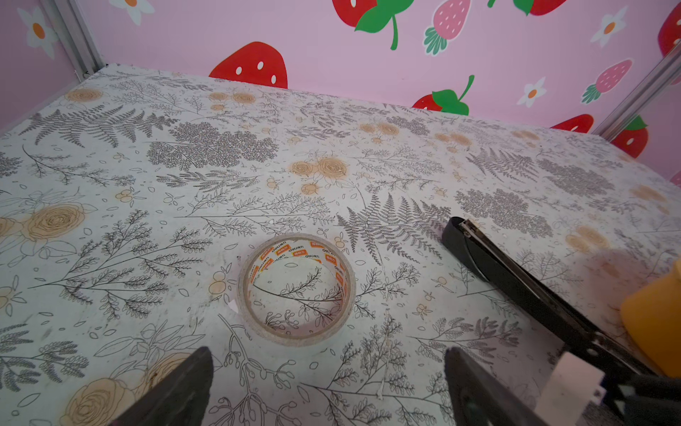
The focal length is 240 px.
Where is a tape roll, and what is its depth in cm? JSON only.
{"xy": [296, 277], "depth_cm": 21.3}
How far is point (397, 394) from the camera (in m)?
0.168
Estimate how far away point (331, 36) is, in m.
0.457
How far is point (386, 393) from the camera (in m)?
0.168
